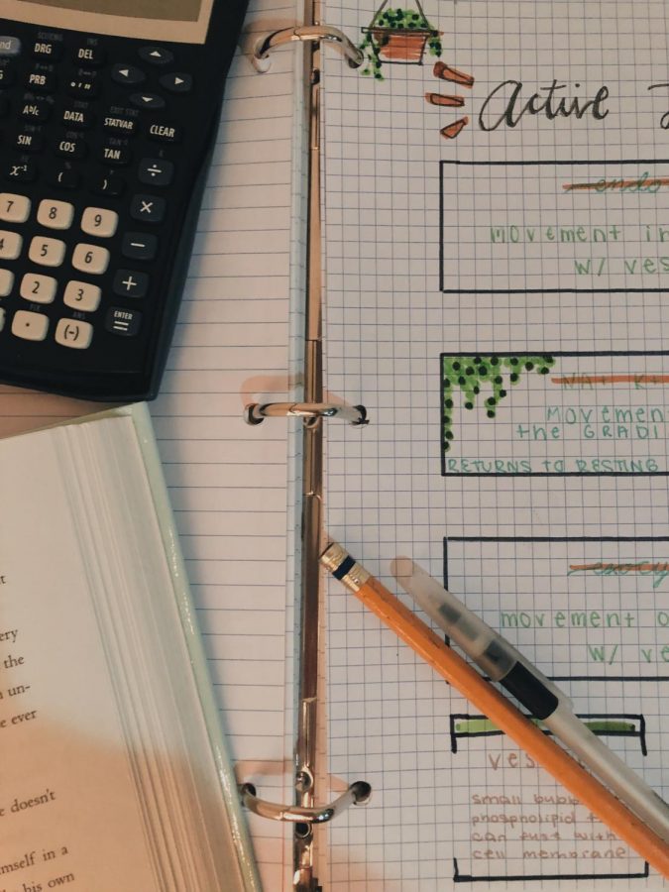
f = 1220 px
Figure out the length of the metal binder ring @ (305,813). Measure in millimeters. It's 33 mm long.
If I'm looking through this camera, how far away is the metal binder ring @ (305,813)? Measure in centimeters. That's 33.4 cm.
